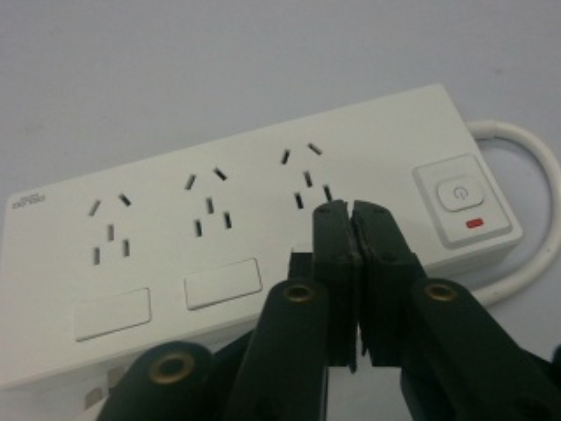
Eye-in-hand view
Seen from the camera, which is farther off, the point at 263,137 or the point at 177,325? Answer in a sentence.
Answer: The point at 263,137 is more distant.
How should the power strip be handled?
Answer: Grip it by its casing rather than pulling on the cable, and keep metal tips out of the sockets.
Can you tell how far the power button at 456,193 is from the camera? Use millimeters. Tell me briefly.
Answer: Somewhere near 150 millimetres.
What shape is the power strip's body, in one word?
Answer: Rectangular
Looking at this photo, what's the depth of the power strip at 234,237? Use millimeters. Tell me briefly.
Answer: Looks like 160 millimetres.
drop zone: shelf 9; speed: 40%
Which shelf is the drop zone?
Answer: Shelf 9
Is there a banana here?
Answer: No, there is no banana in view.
